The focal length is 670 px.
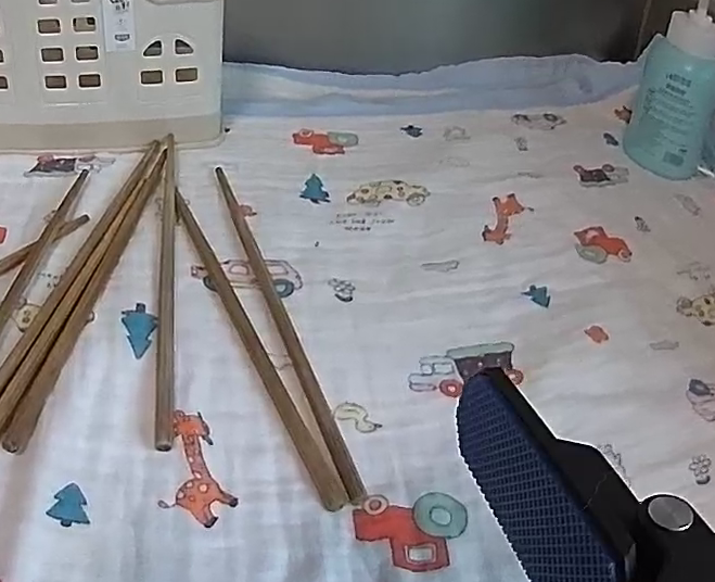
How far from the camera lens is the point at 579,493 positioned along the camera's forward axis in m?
0.083

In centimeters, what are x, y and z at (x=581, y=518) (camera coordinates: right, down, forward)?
(3.0, 2.9, 8.0)

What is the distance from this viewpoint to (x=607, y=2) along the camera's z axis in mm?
565

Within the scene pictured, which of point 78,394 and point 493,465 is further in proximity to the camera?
point 78,394

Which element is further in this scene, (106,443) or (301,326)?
(301,326)

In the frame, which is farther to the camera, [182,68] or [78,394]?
[182,68]

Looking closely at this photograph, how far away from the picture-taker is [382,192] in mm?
413

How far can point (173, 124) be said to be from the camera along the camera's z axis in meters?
0.414

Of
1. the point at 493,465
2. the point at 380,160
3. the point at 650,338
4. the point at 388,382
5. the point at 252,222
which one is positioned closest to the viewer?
the point at 493,465

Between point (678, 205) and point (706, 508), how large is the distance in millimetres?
253

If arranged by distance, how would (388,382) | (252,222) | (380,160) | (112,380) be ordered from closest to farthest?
(112,380) < (388,382) < (252,222) < (380,160)

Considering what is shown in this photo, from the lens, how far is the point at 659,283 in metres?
0.384

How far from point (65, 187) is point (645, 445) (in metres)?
0.353

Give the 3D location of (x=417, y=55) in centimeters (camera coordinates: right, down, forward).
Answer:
(5.8, -20.0, 55.8)

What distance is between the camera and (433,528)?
249 millimetres

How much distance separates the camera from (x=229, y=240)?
0.361m

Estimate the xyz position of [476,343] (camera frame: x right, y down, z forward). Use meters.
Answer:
(0.060, 0.027, 0.329)

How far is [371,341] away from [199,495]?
0.373 feet

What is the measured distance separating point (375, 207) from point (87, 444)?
0.731 ft

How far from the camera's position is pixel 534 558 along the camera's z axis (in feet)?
0.296

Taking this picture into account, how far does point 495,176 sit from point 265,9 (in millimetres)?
230

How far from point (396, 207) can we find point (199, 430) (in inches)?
7.60

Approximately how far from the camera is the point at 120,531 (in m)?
0.227
